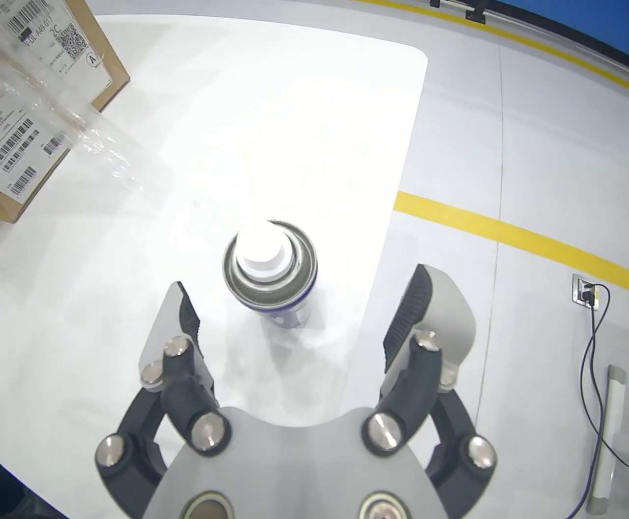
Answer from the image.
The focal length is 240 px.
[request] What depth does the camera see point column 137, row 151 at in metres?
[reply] 0.250 meters
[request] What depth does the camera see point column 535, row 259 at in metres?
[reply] 0.862 meters
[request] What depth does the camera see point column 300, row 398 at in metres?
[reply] 0.178 meters
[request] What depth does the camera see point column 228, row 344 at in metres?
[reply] 0.191 meters
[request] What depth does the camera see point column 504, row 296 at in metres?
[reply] 0.820 meters
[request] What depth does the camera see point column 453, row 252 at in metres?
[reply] 0.878 meters
